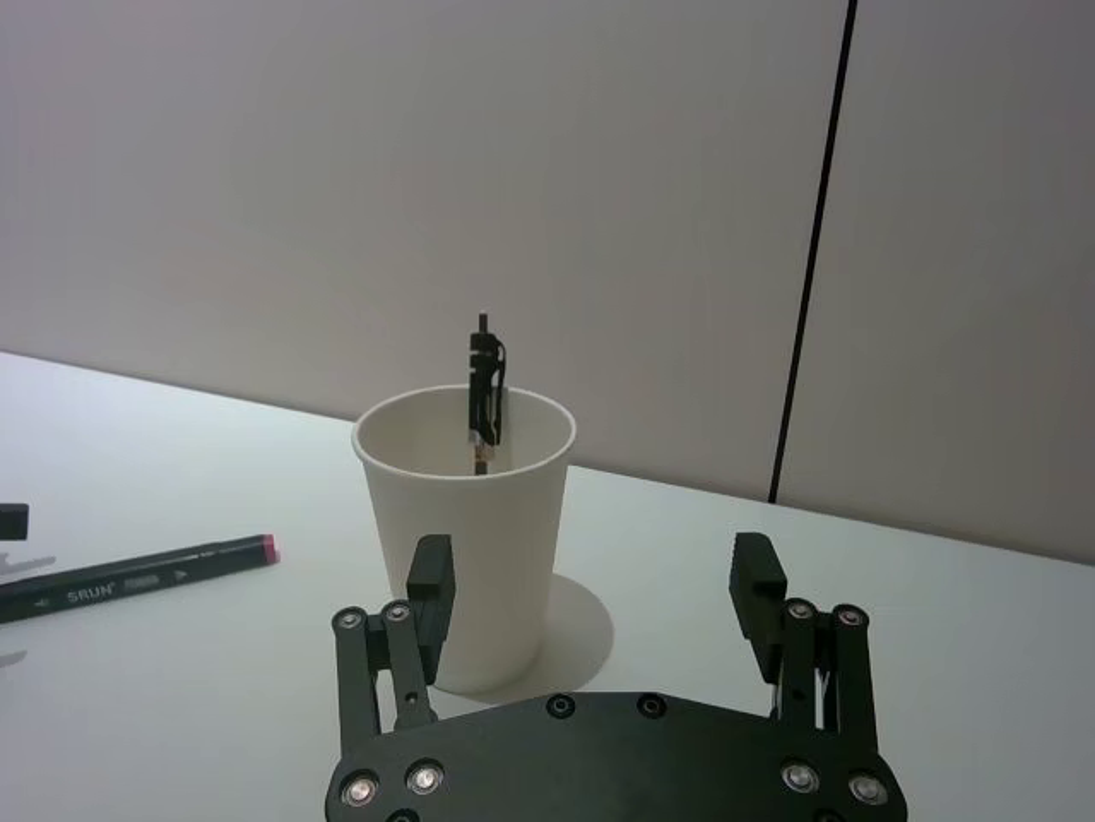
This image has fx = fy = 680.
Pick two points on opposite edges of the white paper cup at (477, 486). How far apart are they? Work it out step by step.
Actual size ~ 12.8 cm
Opposite edges: (451, 386), (526, 668)
Apparent size = sqrt((526 - 451)**2 + (668 - 386)**2) = 292 px
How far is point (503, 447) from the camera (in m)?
0.306
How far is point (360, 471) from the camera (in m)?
0.465
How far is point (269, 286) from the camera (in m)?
0.523
